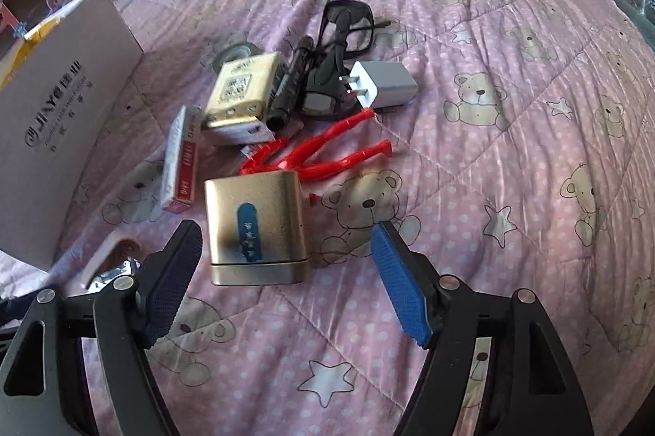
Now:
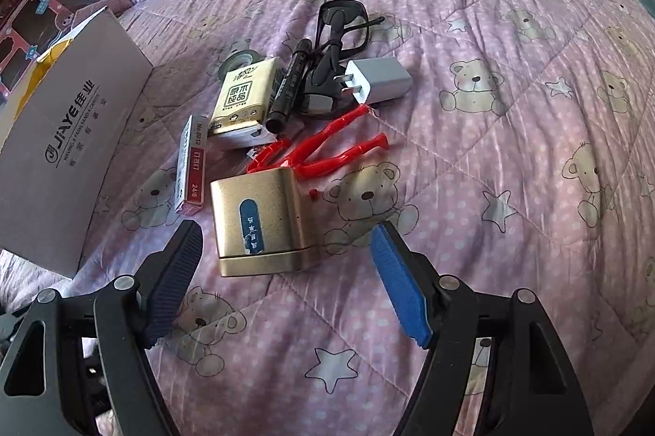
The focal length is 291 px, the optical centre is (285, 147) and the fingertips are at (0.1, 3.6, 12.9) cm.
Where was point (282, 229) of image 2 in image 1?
[283, 238]
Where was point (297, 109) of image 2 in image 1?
[298, 107]
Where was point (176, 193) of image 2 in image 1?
[163, 188]
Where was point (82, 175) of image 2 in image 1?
[62, 162]
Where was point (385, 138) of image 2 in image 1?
[390, 145]
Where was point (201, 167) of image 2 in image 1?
[192, 162]
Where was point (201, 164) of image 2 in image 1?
[192, 159]
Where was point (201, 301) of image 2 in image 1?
[186, 307]
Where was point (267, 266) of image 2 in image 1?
[264, 275]
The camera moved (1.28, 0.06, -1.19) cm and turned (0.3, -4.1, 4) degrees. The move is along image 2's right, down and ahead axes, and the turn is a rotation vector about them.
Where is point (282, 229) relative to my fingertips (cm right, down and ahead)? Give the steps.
Same point in image 1: (283, 238)
Lens distortion: small
Corrected for the turn = (283, 238) rotated by (-0.3, 4.1, -4) degrees = (310, 239)
Parallax in x = 310 − 282 = 28 px
Pixels from centre = 310 − 285 = 25 px
Depth = (focal length × move right − pixels from centre × move ahead) / parallax = (291 × 1.28 − 25 × (-1.19)) / 28 = (372.48 − (-29.75)) / 28 = 402.23 / 28 = 14.4 cm
Right of the camera ≈ -0.1 cm
Down from the camera ≈ 4.2 cm
Offset = (right, down, depth) − fingertips = (-0.1, 4.2, 14.4) − (0.1, 3.6, 12.9) = (-0.2, 0.6, 1.5) cm
Between the fingers? maybe
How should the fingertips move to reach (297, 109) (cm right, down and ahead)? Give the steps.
Same point in image 1: (298, 107)
Lens distortion: small
Corrected for the turn = (298, 107) rotated by (-0.3, 4.1, -4) degrees = (316, 107)
Parallax in x = 316 − 297 = 19 px
Pixels from centre = 316 − 285 = 31 px
Depth = (focal length × move right − pixels from centre × move ahead) / parallax = (291 × 1.28 − 31 × (-1.19)) / 19 = (372.48 − (-36.89)) / 19 = 409.37 / 19 = 21.5 cm
Right of the camera = (x − centre x) × depth / focal length = (297 − 285) × 21.5 / 291 = 0.9 cm
Down from the camera = (y − centre y) × depth / focal length = (109 − 147) × 21.5 / 291 = -2.8 cm
Offset = (right, down, depth) − fingertips = (0.9, -2.8, 21.5) − (0.1, 3.6, 12.9) = (0.8, -6.4, 8.6) cm
Between the fingers? no
